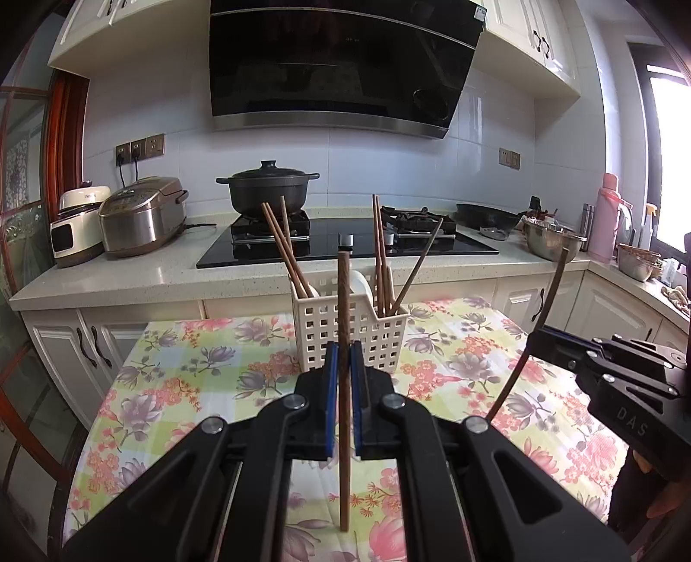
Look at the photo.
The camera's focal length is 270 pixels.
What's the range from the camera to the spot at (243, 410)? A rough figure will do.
31cm.

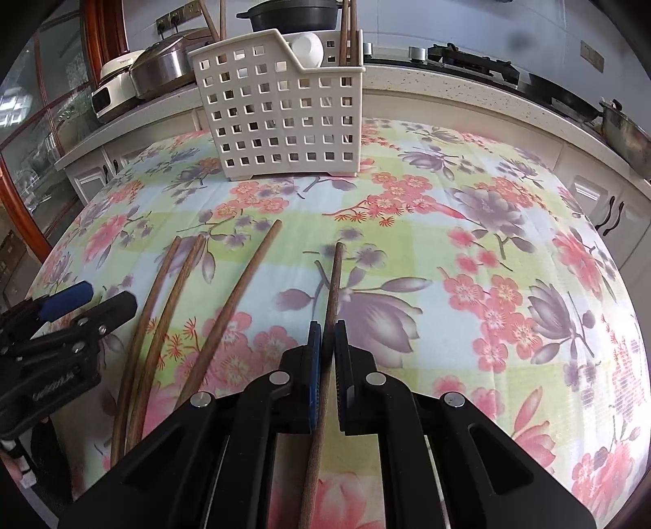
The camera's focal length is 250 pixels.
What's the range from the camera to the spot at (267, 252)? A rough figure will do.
17cm.

